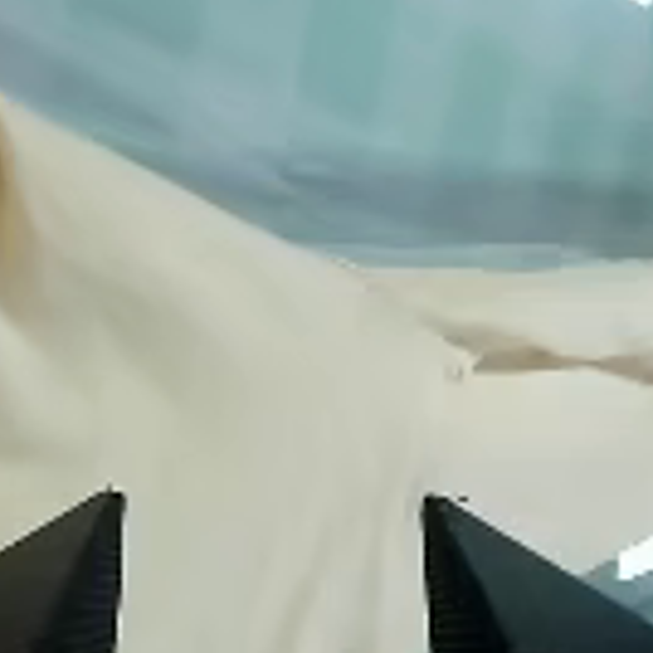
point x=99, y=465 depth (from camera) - 25.8 cm
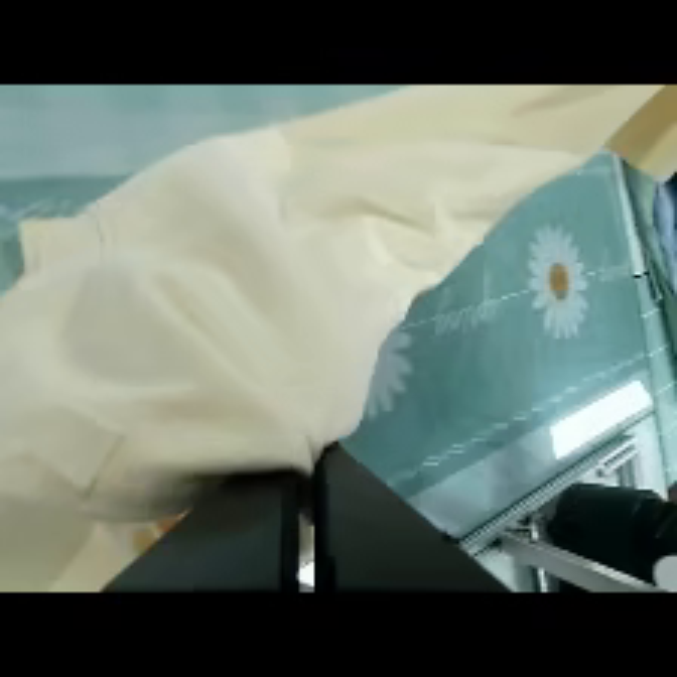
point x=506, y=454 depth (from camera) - 64.9 cm
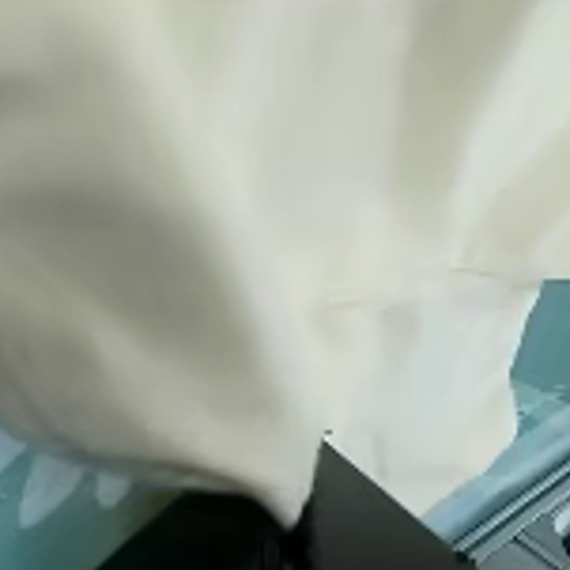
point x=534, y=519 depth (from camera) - 46.7 cm
